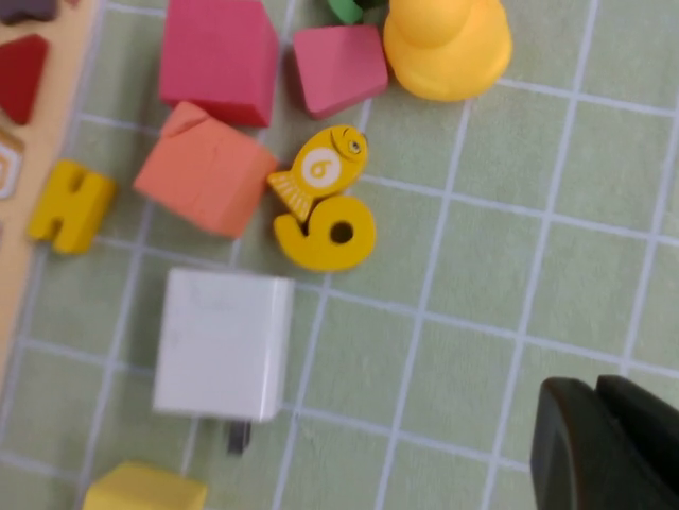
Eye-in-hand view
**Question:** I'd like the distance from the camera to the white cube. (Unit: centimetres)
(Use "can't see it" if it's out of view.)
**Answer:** About 24.0 centimeters.

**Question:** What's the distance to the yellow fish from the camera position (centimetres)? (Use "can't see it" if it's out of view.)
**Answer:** About 25.4 centimeters.

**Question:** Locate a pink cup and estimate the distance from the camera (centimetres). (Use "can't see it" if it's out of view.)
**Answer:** can't see it

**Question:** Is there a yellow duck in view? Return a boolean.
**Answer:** True

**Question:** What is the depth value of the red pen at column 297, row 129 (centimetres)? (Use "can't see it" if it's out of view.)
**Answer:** can't see it

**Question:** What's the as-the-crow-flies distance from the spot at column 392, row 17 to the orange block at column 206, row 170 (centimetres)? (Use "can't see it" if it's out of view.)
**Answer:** About 8.8 centimeters.

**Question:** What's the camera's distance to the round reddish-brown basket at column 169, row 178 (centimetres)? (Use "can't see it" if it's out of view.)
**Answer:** can't see it

